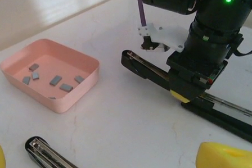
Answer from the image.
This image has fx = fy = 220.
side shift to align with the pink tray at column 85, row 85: 2.5 centimetres to the left.
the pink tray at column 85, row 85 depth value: 41.1 centimetres.
